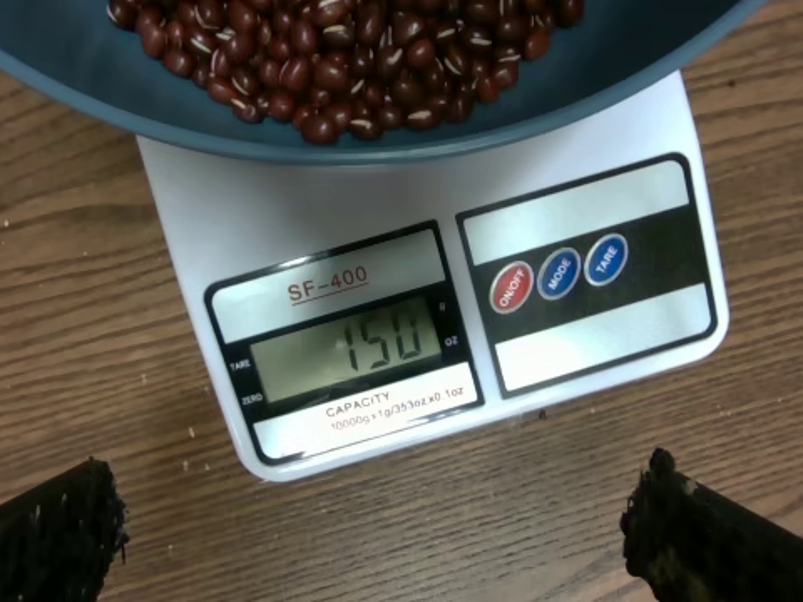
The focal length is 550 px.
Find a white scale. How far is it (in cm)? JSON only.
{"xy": [424, 298], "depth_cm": 15.5}
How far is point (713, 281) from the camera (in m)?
0.16
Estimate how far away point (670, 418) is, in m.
0.18
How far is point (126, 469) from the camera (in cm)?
17.2
